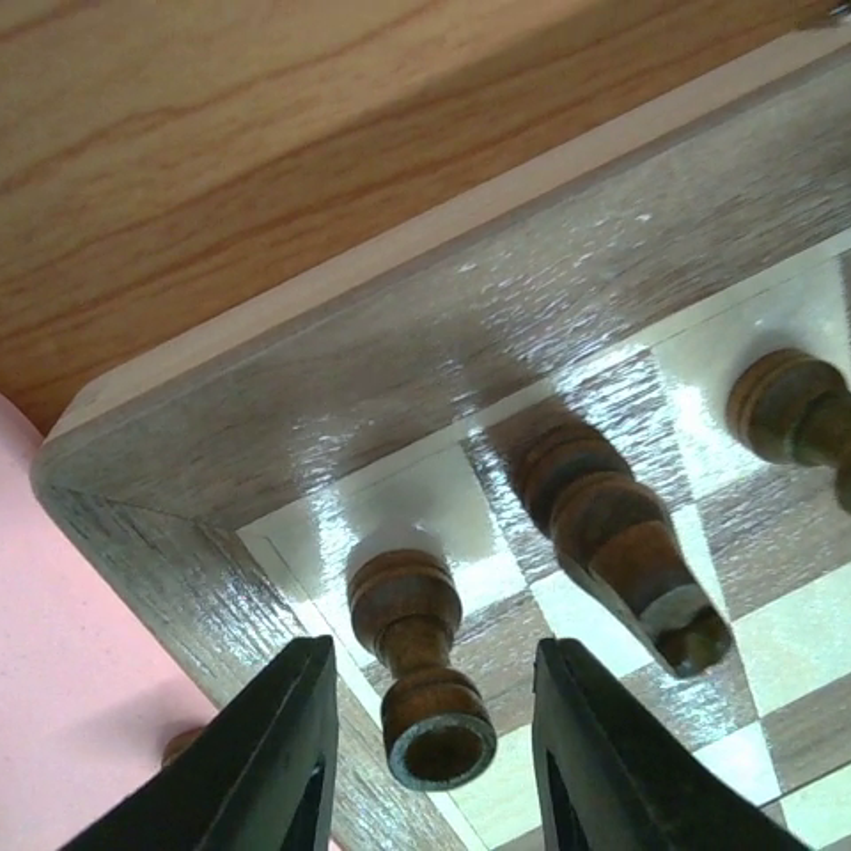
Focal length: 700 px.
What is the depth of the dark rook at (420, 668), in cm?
9.8
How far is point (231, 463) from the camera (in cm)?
9.3
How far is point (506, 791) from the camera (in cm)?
13.4
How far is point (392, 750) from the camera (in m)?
0.079
